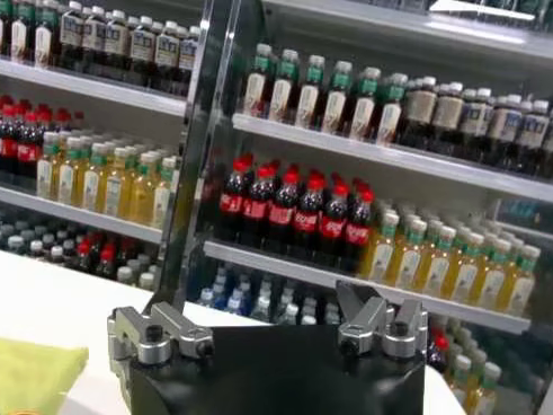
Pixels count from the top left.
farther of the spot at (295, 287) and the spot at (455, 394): the spot at (295, 287)
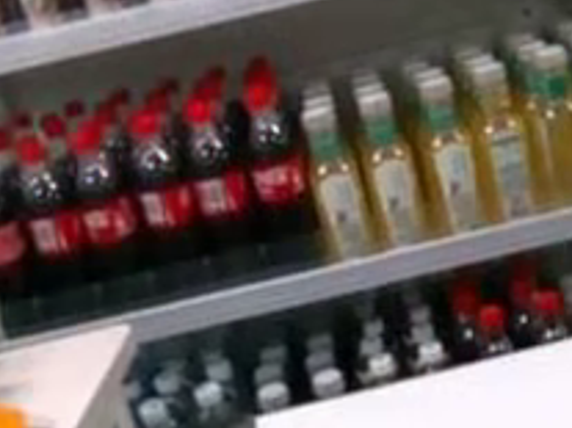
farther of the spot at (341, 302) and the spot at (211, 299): the spot at (341, 302)
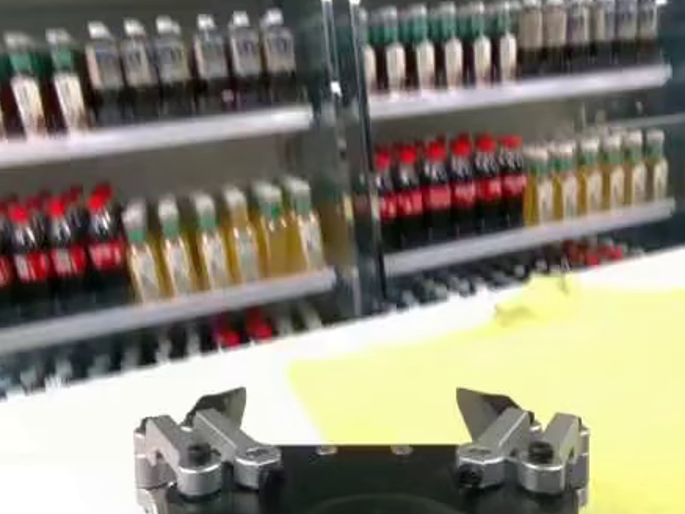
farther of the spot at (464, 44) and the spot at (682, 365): the spot at (464, 44)
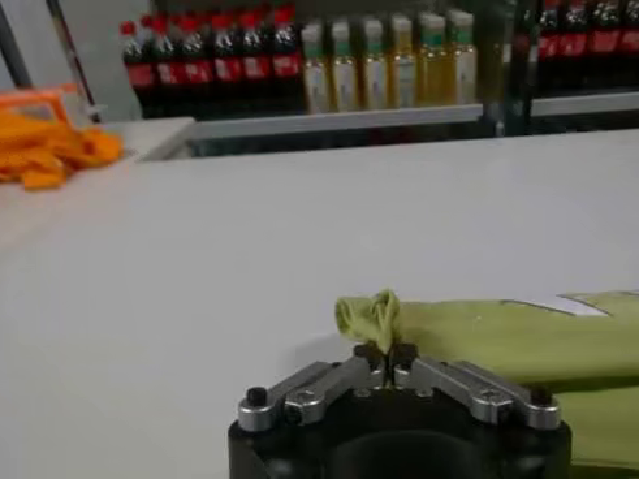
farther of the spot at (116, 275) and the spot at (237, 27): the spot at (237, 27)
